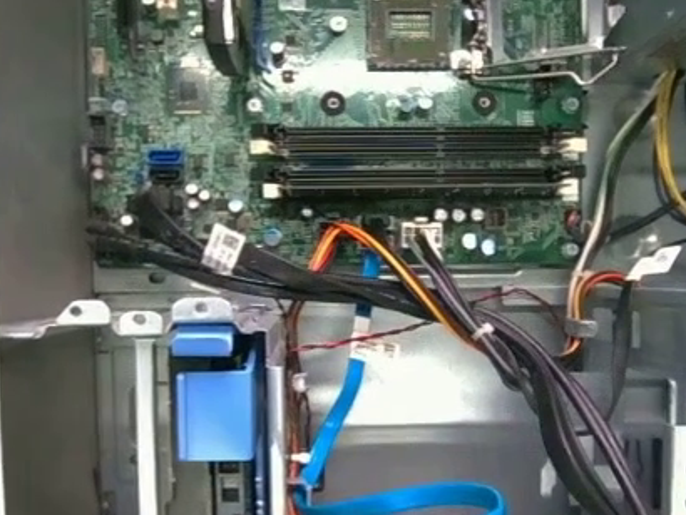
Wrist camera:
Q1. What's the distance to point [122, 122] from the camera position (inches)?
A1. ~13.0 in

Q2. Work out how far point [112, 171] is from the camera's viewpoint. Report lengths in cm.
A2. ~32.9 cm

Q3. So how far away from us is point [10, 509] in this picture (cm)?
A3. ~21.8 cm

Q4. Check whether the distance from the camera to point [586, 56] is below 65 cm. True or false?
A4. true

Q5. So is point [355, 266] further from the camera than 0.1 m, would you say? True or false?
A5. true

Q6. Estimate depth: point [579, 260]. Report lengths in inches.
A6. ~13.0 in

